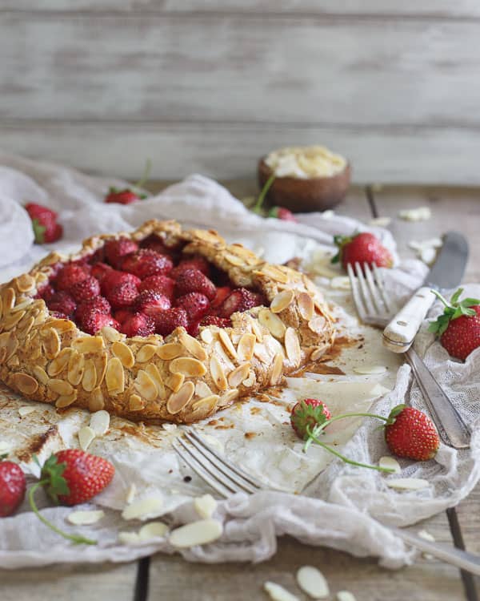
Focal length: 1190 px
the scattered almond slice at pixel <196, 534>, width
1.2 cm

To pick up the sliced almond on crust at pixel <114, 377>, how wide is it across?
1.1 cm

How long is the wooden bowl at pixel <305, 190>?
7.0 cm

1 cm of clearance, enough for the red strawberry at pixel <75, 476>?
no

Which one's nearer, the wooden bowl at pixel <305, 190> or the scattered almond slice at pixel <196, 534>?
the scattered almond slice

Next: overall length of the scattered almond slice at pixel <196, 534>.
2.7 cm

What would the sliced almond on crust at pixel <114, 377> measure tip to tip?
2.1 cm

how far apart the red strawberry at pixel <75, 476> and the metal fork at pixel <429, 386>
21.8 cm

